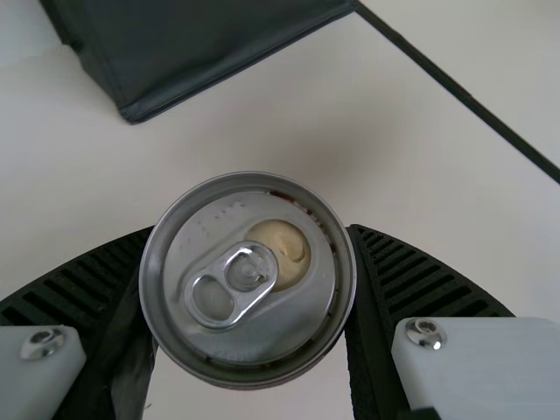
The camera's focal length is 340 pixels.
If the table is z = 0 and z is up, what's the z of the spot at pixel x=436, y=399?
approx. 0.20 m

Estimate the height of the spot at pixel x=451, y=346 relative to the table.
approx. 0.19 m

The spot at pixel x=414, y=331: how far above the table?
approx. 0.19 m

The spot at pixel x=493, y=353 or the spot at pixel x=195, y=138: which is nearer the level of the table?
the spot at pixel x=195, y=138

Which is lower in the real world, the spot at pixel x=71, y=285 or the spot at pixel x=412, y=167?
the spot at pixel x=412, y=167

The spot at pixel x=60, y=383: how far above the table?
approx. 0.18 m

